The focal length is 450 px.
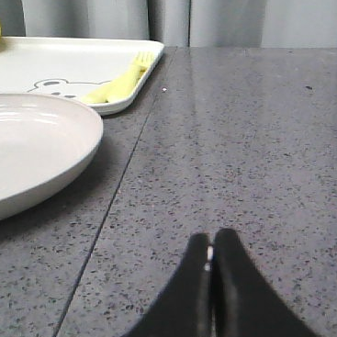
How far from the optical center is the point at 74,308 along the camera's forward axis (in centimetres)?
22.3

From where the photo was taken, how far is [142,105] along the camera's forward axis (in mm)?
460

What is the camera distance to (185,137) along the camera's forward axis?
389mm

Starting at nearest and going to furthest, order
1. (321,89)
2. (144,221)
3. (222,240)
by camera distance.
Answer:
(222,240)
(144,221)
(321,89)

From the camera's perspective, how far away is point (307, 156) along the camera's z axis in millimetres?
347

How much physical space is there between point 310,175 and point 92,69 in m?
0.340

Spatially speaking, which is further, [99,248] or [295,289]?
[99,248]

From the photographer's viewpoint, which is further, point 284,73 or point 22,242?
point 284,73

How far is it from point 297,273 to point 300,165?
12.1 cm

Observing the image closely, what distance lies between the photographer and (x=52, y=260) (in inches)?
10.01

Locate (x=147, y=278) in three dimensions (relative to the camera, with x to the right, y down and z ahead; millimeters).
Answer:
(-10, 56, 237)

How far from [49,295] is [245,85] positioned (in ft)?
1.159

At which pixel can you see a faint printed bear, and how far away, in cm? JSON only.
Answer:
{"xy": [58, 85], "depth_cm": 51.4}

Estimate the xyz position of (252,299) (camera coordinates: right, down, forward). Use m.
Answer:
(0.015, 0.023, 0.081)

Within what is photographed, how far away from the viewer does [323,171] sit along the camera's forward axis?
32.7cm

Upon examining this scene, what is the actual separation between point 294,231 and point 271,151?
0.346 ft

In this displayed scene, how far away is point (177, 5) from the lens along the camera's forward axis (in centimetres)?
66.1

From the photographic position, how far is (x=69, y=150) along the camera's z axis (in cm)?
35.7

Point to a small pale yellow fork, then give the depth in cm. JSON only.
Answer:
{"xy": [119, 84], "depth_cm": 48.5}
